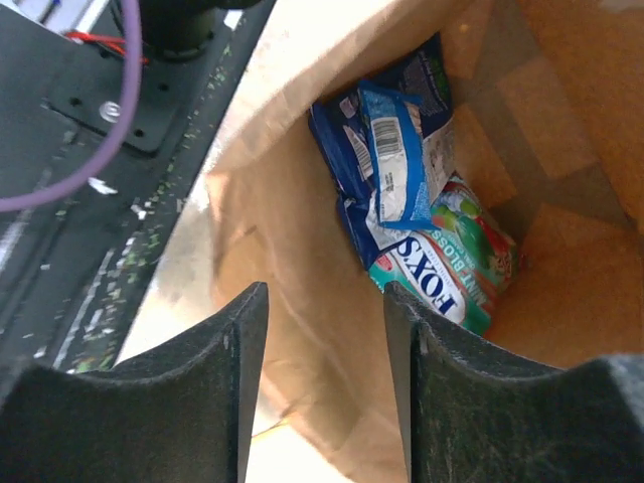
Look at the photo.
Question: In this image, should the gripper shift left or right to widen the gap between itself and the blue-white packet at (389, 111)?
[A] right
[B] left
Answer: [B] left

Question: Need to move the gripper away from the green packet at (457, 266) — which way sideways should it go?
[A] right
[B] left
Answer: [B] left

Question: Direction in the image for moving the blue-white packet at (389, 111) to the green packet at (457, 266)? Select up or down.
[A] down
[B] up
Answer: [A] down

